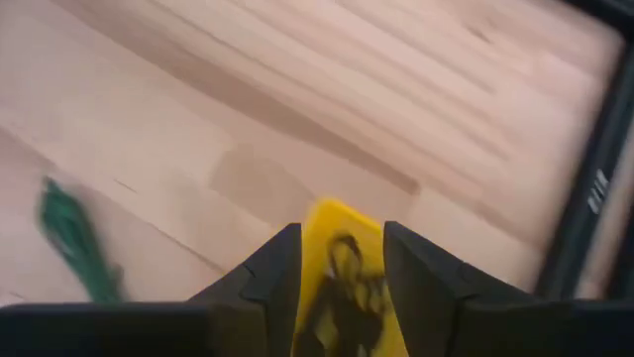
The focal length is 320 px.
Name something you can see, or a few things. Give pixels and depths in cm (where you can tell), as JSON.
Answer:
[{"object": "yellow bin", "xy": [341, 223], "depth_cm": 20.6}, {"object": "black cable", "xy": [346, 288]}]

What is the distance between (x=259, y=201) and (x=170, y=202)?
68 millimetres

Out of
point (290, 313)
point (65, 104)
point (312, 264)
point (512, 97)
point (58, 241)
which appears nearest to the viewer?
point (290, 313)

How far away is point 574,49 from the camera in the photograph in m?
0.32

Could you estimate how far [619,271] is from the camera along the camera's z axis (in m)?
0.26

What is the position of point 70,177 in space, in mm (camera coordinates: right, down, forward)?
(-190, -2, 249)

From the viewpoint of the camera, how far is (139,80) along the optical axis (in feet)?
0.89

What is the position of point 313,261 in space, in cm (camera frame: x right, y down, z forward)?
(0.0, 5.2, 20.7)

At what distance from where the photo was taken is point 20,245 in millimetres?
235

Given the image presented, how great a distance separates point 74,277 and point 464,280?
27.0 centimetres

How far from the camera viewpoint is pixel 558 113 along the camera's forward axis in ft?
0.98

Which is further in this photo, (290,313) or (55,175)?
(55,175)

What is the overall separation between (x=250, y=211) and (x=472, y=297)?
211 millimetres

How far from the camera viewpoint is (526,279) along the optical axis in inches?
10.31

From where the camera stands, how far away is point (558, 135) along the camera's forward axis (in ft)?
0.97

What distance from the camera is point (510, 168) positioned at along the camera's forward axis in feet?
0.93

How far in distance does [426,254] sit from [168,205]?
0.725 ft

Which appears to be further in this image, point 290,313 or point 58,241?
point 58,241
